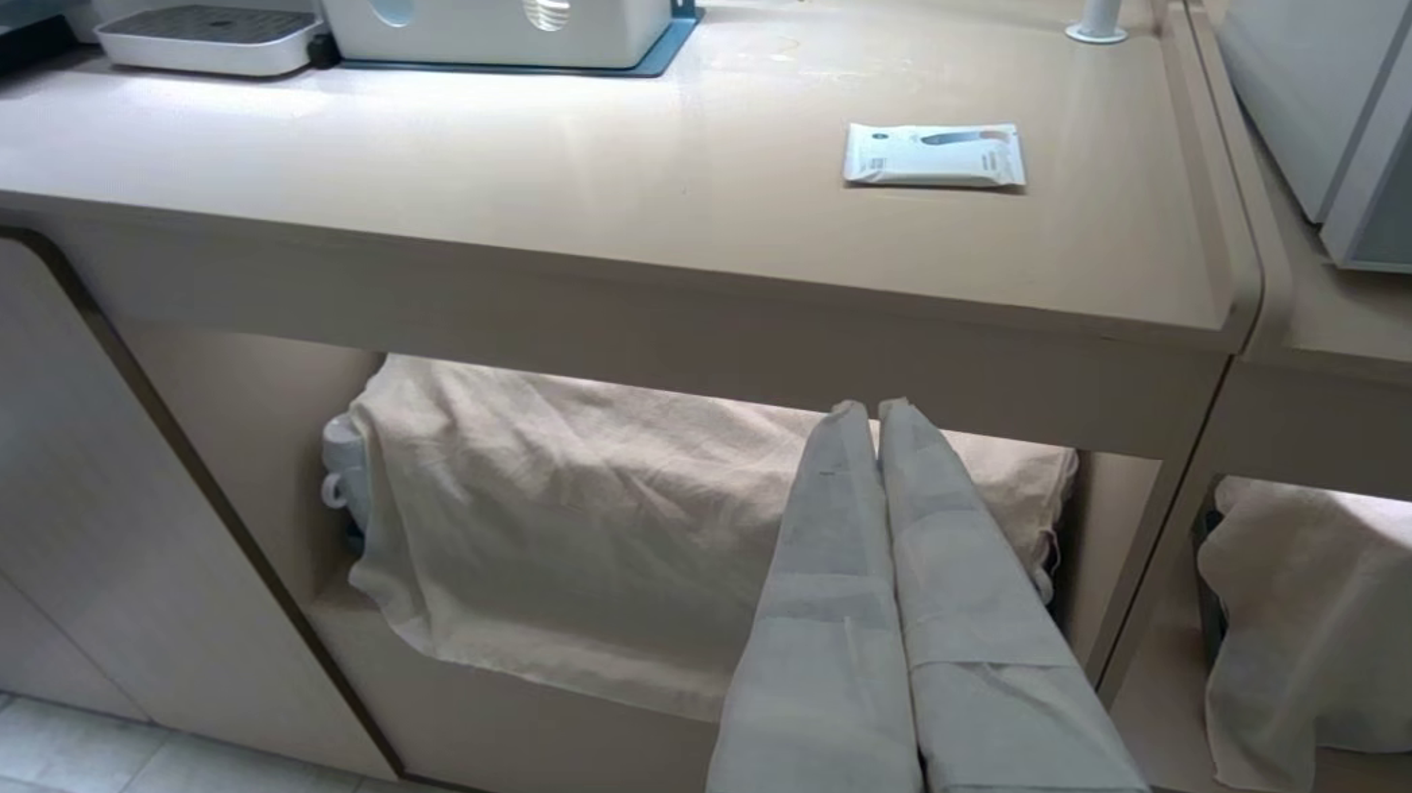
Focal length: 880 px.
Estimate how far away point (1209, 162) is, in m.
0.57
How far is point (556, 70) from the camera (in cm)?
77.6
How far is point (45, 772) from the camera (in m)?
1.28
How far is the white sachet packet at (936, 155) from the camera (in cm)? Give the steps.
Actual size ≈ 12.4 cm
Edges: (846, 155), (1021, 155)
Apparent size = 1021 - 846 = 175 px
Distance = focal length * actual size / apparent size = 880 * 12.4 / 175 = 62.4 cm
